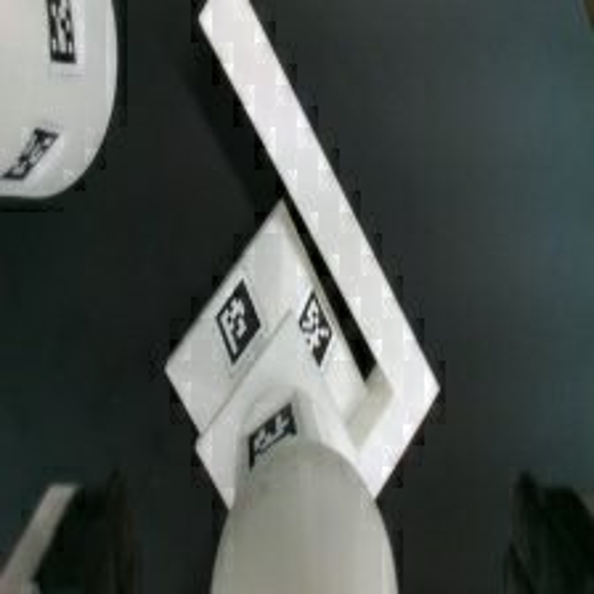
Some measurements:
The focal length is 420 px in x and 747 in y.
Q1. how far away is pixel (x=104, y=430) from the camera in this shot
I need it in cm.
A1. roughly 24.3 cm

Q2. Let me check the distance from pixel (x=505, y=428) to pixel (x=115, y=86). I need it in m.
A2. roughly 0.273 m

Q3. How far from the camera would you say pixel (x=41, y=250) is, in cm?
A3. roughly 22.5 cm

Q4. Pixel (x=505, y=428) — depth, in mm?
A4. roughly 291 mm

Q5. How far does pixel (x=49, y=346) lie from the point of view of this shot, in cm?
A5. roughly 23.2 cm

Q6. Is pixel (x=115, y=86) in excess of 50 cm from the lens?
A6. no

